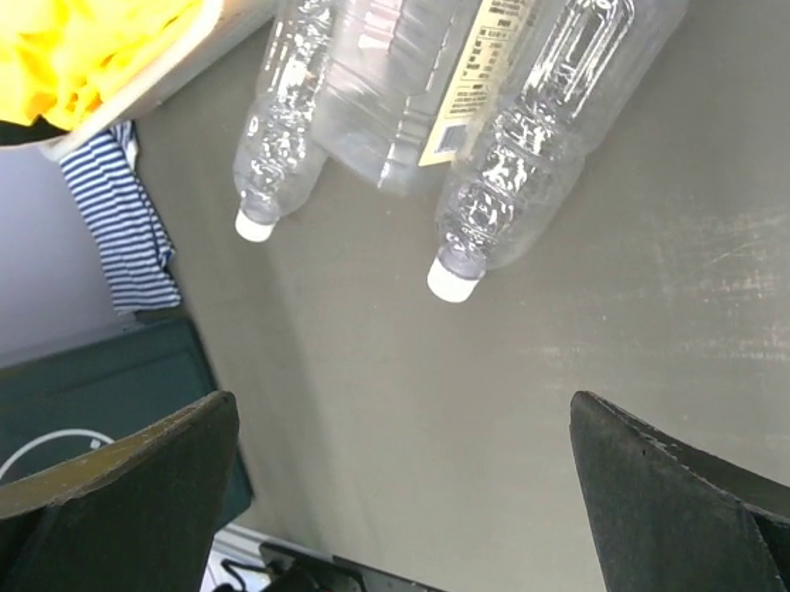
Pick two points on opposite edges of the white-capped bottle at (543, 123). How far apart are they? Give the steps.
True size ≈ 5.6 cm
Edges: (498, 95), (588, 152)
Size in the image = √((588 − 498)² + (152 − 95)²) = 107 px
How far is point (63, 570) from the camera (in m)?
0.074
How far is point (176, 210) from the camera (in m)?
0.599
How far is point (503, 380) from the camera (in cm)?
39.6
